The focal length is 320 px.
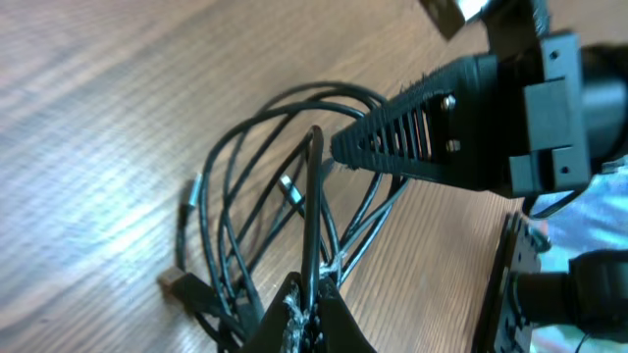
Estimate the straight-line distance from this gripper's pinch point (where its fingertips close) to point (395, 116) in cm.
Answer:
10.5

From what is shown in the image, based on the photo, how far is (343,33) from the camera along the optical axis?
1.376 feet

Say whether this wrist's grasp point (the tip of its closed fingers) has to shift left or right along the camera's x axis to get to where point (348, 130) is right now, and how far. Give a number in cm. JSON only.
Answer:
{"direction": "right", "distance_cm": 1.9}

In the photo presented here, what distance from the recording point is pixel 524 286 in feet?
1.30

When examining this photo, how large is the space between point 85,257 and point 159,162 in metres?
0.08

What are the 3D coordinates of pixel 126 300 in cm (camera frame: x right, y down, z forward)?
(-12.1, 7.9, 20.3)

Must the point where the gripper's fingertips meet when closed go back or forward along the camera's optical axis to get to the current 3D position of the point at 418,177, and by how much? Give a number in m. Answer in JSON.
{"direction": "forward", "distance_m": 0.071}

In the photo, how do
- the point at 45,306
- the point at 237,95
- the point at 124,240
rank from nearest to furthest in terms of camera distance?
the point at 45,306
the point at 124,240
the point at 237,95

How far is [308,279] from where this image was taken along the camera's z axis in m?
0.08

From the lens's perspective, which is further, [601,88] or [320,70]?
[320,70]

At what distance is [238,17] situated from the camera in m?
0.33

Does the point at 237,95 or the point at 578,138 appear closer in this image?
the point at 578,138

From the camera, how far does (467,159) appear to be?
0.15m

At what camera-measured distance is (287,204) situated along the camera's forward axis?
294mm

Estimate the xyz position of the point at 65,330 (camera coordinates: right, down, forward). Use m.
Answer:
(-0.144, 0.089, 0.183)

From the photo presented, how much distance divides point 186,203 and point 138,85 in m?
0.10

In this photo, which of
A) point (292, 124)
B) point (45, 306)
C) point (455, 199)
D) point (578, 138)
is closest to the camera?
point (578, 138)

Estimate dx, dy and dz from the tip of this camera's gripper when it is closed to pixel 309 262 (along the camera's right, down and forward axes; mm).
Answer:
(-1, -10, -6)

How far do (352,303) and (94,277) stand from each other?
211 mm

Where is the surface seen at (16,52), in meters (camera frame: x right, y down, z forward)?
(-0.196, -0.082, 0.208)

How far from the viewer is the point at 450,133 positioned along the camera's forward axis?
157 mm

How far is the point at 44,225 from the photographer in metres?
0.19

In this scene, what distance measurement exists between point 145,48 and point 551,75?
0.904 feet

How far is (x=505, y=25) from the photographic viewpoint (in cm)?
17.0

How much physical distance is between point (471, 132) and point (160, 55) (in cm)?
24.7

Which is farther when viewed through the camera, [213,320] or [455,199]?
[455,199]

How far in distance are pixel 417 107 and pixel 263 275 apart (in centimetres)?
17.8
